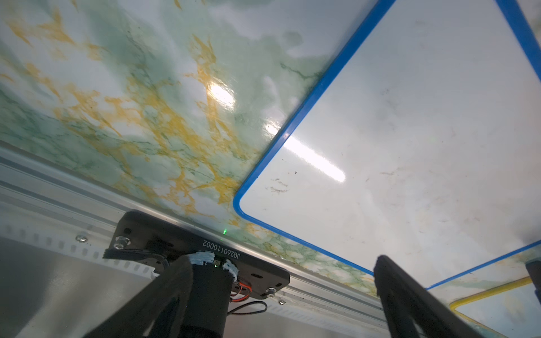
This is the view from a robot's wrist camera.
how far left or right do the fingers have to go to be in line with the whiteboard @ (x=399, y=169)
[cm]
right: 10.1 centimetres
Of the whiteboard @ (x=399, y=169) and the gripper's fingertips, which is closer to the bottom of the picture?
the gripper's fingertips
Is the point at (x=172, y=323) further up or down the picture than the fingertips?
down
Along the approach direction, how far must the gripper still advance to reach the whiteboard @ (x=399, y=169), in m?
0.074 metres
